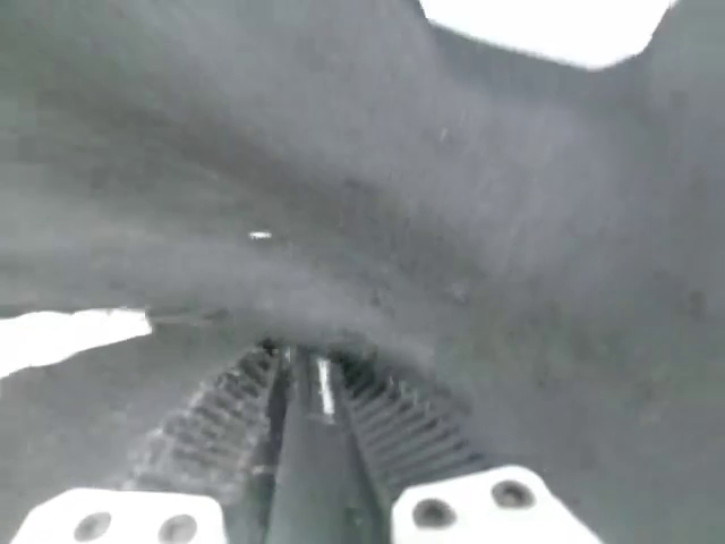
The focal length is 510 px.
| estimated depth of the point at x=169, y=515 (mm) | 70 |
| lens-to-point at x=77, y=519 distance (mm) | 69 |
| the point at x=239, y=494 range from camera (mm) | 77 |
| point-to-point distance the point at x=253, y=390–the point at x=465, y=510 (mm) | 46 |
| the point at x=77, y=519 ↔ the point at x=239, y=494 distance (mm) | 21 |
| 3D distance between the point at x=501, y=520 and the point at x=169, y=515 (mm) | 45 |
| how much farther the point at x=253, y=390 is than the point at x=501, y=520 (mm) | 30 |
